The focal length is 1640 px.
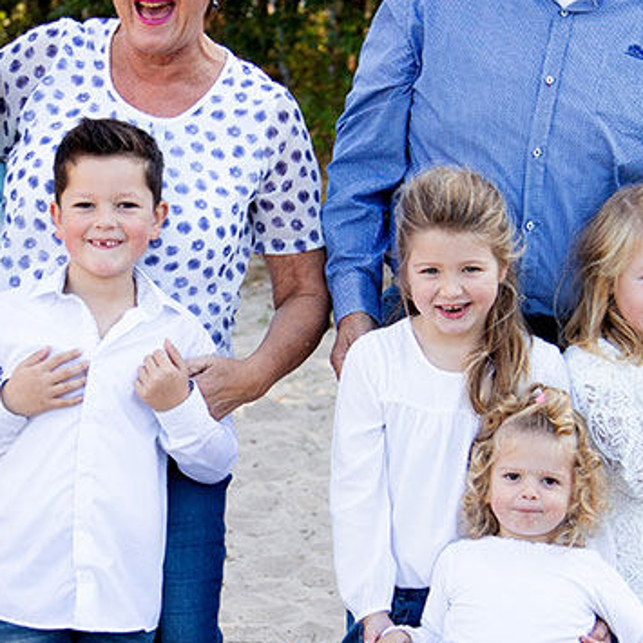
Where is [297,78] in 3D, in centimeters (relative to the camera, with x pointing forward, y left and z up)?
(1304, 19, 190)

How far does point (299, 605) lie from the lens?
5757 mm

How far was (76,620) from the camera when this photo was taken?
112 inches

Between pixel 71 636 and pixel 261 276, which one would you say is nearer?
pixel 71 636

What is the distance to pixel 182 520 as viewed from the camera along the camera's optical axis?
3055 millimetres

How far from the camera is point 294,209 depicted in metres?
3.24

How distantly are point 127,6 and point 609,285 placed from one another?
1.02 meters

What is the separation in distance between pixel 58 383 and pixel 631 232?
1.06 metres

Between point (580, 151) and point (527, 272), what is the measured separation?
25 cm

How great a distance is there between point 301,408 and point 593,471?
17.9ft

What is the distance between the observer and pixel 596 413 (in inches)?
118

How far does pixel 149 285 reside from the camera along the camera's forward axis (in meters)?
3.03

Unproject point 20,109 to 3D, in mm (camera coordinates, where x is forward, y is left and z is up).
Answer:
(3257, 596, 419)

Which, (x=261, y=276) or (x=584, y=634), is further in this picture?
(x=261, y=276)

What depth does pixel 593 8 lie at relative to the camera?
318cm

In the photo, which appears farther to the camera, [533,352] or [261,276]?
[261,276]

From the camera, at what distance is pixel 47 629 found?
113 inches

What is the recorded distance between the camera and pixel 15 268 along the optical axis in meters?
3.07

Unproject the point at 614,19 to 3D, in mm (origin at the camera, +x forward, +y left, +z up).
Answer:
(3175, -550, 567)

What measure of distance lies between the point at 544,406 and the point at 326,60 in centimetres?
1020

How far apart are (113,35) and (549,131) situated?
86 cm
